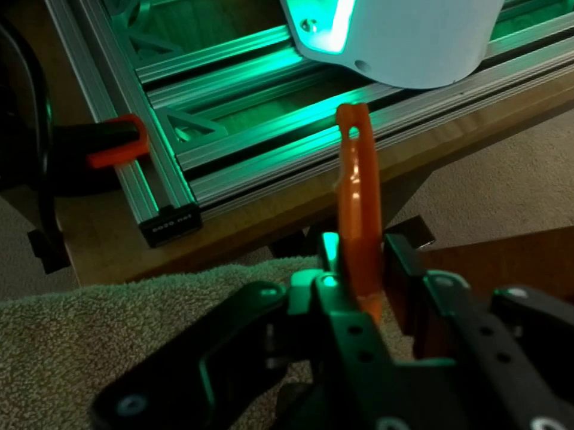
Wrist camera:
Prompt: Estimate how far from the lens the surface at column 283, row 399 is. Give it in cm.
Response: About 20.5 centimetres

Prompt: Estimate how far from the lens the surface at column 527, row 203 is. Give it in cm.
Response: About 122.2 centimetres

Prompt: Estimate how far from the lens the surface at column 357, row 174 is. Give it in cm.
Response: About 16.4 centimetres

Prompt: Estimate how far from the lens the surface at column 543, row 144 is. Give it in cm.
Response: About 131.0 centimetres

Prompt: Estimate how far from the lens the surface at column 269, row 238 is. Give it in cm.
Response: About 36.0 centimetres

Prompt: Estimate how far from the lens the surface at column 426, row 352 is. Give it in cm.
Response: About 12.6 centimetres

